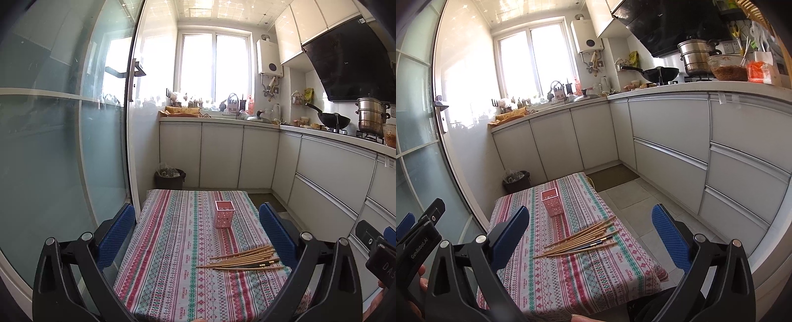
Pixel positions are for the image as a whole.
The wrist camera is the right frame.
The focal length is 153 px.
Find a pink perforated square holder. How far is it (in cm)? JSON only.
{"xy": [552, 202], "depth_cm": 62.3}
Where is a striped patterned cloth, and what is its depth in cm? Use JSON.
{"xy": [589, 277], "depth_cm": 34.3}
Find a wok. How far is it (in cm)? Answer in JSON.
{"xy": [658, 73], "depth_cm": 82.8}
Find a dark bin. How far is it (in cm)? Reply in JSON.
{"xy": [518, 183], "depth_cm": 119.4}
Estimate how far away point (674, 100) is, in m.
0.65
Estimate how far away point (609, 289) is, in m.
0.30
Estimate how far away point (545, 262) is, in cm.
41.6
